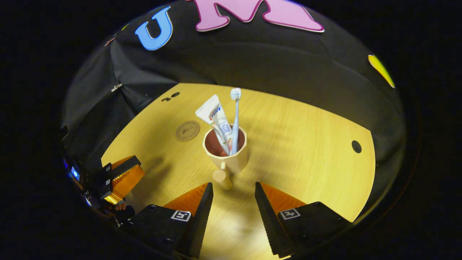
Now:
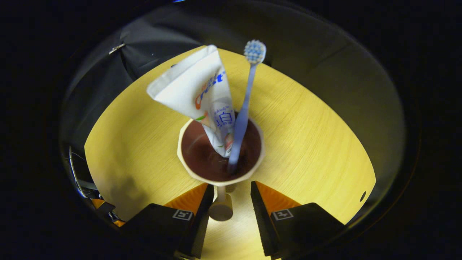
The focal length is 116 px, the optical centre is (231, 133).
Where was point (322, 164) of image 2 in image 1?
[245, 121]
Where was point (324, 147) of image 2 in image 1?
[246, 112]
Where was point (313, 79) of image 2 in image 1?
[233, 83]
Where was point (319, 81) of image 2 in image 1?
[236, 81]
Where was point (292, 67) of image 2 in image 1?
[221, 82]
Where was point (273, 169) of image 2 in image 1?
[208, 128]
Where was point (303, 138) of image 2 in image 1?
[227, 112]
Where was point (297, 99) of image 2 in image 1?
[226, 97]
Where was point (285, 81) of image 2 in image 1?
[220, 91]
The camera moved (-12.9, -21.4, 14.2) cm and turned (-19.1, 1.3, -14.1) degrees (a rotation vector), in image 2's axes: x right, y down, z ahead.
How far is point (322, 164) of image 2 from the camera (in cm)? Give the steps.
Match in image 1: (245, 121)
Lens distortion: too large to triangulate
Depth by eye ≈ 17.5 cm
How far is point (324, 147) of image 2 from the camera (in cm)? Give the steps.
Match in image 1: (246, 112)
Lens distortion: too large to triangulate
Depth by eye ≈ 18.8 cm
